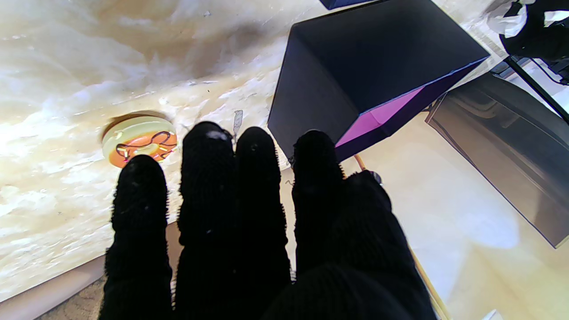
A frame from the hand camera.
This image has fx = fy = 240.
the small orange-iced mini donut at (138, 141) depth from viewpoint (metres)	0.155
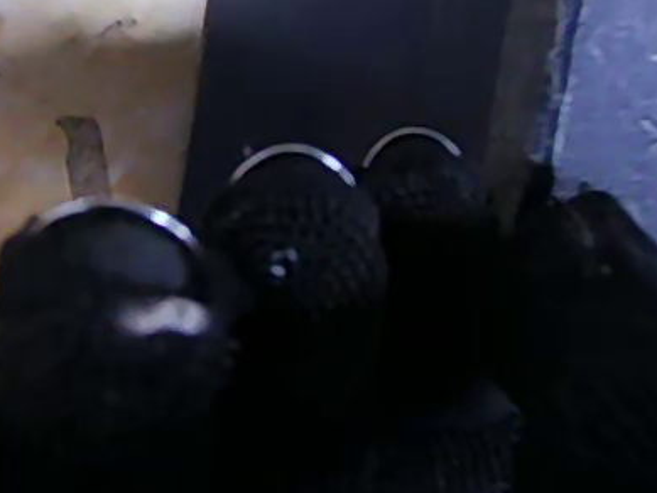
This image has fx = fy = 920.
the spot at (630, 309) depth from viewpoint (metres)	0.082
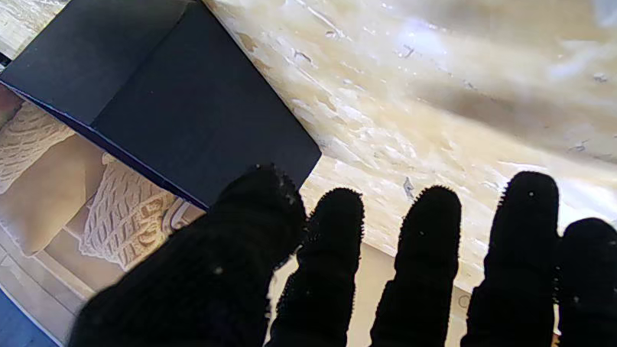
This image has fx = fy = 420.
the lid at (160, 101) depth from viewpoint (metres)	0.208
